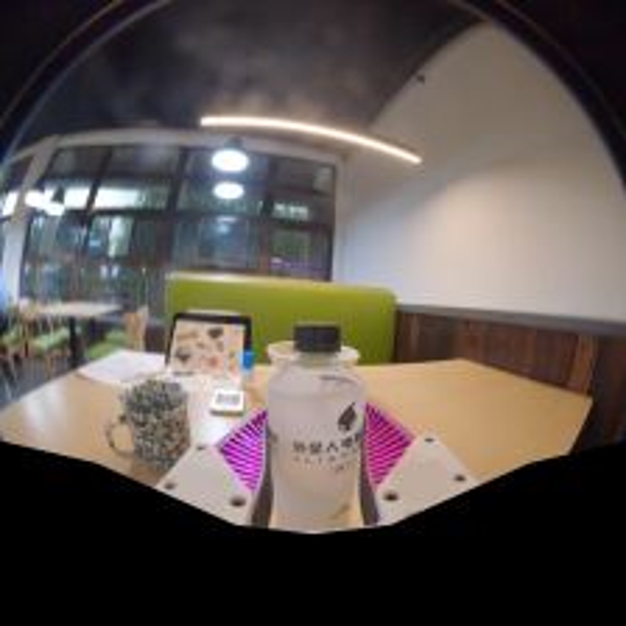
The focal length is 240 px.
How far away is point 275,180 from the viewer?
2.964 metres

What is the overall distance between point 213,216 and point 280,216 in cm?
88.9

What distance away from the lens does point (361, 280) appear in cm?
240.0

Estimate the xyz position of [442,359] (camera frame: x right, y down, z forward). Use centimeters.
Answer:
(60.4, 22.3, 102.2)

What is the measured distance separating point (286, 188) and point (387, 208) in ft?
5.481

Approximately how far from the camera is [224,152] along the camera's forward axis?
1.551 metres

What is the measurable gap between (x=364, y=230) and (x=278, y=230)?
48.09 inches

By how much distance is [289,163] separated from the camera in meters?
3.023

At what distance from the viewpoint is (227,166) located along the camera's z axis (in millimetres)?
1737

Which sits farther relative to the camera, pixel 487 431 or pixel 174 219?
pixel 174 219

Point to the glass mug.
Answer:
[152,423]

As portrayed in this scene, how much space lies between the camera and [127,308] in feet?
7.878

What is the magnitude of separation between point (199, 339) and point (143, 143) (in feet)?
11.442

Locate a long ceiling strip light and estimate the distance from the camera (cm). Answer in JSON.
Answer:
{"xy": [311, 129], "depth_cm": 96.5}

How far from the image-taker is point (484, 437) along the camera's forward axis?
290mm

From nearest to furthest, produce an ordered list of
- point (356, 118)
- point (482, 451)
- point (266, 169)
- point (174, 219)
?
1. point (482, 451)
2. point (356, 118)
3. point (174, 219)
4. point (266, 169)

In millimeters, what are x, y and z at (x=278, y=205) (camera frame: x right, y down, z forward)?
(-487, -1418, 3025)

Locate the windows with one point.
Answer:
(155, 219)

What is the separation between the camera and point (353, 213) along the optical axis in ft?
8.829

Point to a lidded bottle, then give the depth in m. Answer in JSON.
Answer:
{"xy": [317, 420], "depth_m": 0.103}
